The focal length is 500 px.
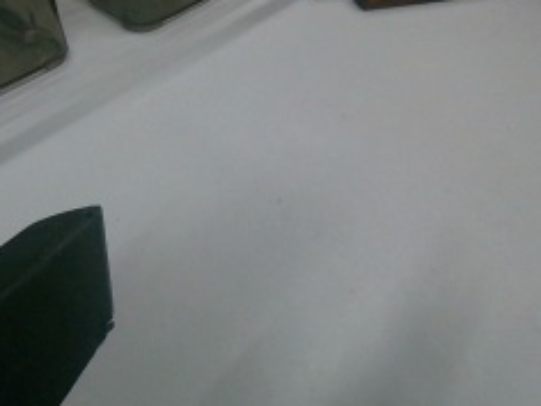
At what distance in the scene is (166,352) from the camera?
0.137 metres

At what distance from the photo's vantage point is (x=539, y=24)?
0.254m

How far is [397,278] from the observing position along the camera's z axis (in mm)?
156

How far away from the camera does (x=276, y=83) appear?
0.208 metres

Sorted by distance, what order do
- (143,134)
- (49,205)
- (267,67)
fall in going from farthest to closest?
(267,67), (143,134), (49,205)

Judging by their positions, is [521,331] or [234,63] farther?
[234,63]

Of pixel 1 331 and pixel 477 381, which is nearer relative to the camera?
pixel 1 331

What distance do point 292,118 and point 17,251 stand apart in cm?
13.6

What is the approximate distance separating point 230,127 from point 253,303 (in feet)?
0.241

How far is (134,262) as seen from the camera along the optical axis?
0.153 metres

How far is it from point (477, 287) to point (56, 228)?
0.417ft

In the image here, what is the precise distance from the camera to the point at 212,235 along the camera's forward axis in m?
0.161

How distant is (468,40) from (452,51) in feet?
0.048

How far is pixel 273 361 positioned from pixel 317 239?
1.68 inches

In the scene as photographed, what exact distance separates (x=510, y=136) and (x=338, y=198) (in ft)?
0.274

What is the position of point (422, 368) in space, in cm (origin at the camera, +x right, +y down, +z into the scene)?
(4.3, 4.6, 13.9)

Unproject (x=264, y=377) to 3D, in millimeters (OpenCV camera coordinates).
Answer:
(-1, 47, 135)

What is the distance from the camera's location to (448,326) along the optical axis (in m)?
0.147

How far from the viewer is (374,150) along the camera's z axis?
189 mm

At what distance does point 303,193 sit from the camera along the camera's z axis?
174mm

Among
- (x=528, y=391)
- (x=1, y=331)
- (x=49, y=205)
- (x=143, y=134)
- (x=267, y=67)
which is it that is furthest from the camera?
(x=267, y=67)

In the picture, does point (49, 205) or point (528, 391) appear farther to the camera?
point (49, 205)

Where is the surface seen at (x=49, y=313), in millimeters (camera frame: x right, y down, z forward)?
(-32, 16, 73)
